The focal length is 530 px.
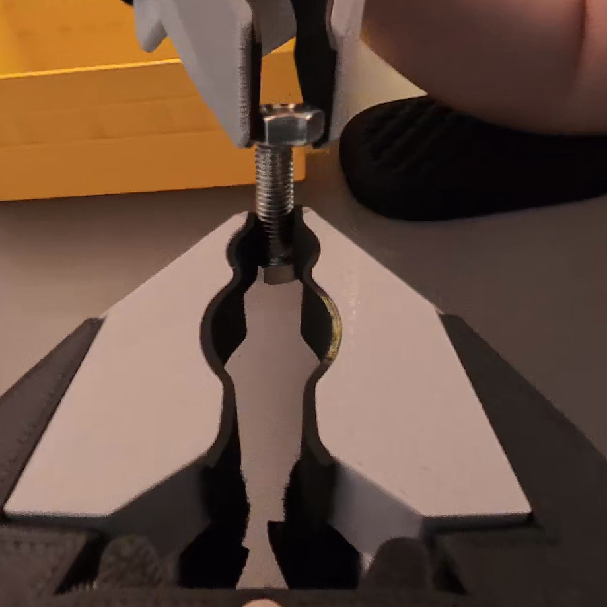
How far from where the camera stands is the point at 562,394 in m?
0.256

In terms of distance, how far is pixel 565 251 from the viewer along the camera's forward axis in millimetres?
314

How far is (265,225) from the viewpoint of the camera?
133 millimetres

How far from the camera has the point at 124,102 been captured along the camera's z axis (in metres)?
0.313

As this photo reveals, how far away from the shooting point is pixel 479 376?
3.36 inches

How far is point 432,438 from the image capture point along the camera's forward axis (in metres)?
0.076

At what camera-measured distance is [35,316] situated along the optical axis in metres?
0.312

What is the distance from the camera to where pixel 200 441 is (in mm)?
74
